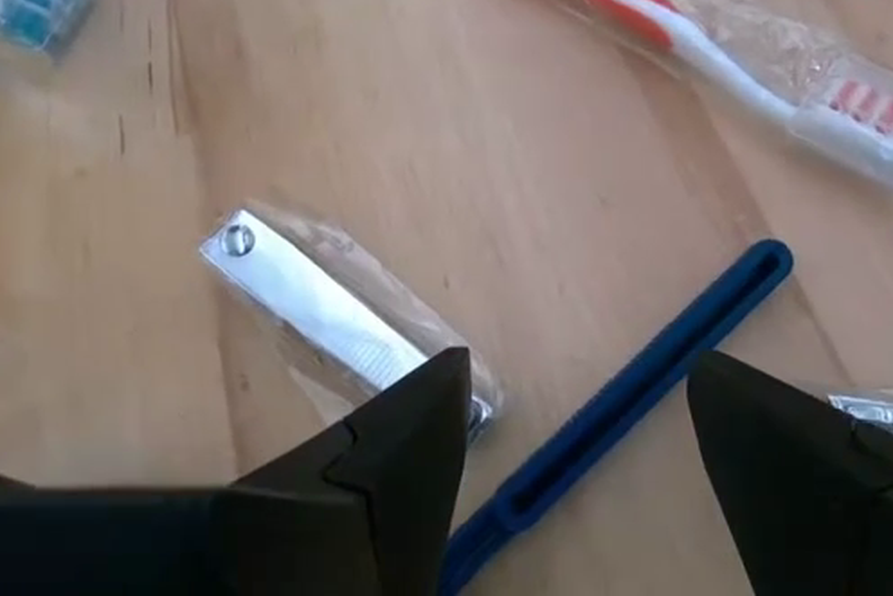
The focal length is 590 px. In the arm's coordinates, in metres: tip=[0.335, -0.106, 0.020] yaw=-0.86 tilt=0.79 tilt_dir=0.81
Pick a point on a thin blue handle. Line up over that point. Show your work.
Thin blue handle: pixel (564, 460)
Where the gripper would land: (586, 404)
Gap right in the picture: about -0.005 m
Gap up in the picture: about -0.012 m
Picture right, in the arm's axes = (cos(yaw), sin(yaw)) = (cos(-0.86), sin(-0.86)) = (0.652, -0.758)
Picture up, in the arm's axes = (-sin(yaw), cos(yaw)) = (0.758, 0.652)
Move = gap right * picture right + gap up * picture up = -0.005 * (0.652, -0.758) + (-0.012) * (0.758, 0.652) = (-0.012, -0.004) m
Target = tip + move = (0.335, -0.106) + (-0.012, -0.004) = (0.323, -0.110) m
Length of the move = sqrt((-0.012)^2 + (-0.004)^2) = 0.013 m
Already lined up (within 0.02 m)? 0.013 < 0.02, so yes
